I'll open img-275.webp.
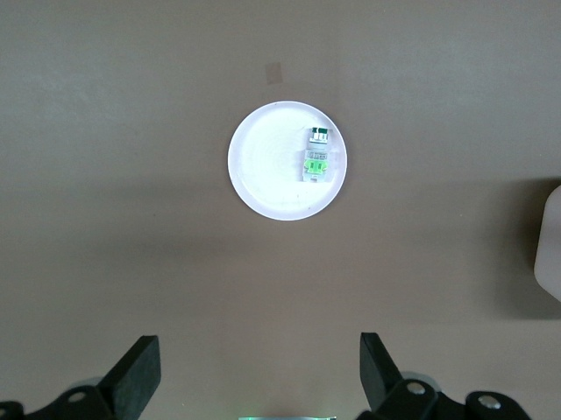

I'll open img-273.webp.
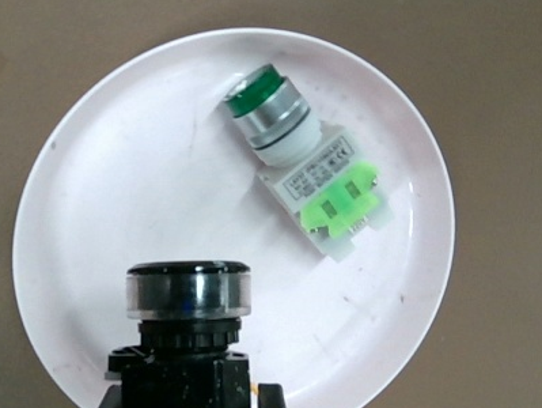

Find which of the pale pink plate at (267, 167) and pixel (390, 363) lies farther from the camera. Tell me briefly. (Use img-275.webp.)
The pale pink plate at (267, 167) is the farther one.
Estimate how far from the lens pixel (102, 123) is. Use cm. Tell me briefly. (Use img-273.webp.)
The depth is 20.0 cm.
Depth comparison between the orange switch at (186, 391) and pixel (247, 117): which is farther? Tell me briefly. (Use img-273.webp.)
Pixel (247, 117).
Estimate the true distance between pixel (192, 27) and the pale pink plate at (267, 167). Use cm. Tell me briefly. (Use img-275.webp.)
Close to 23.2 cm.
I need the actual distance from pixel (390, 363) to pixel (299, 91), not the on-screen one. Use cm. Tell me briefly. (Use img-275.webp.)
Close to 46.4 cm.
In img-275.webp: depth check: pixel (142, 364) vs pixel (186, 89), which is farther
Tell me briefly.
That's pixel (186, 89).
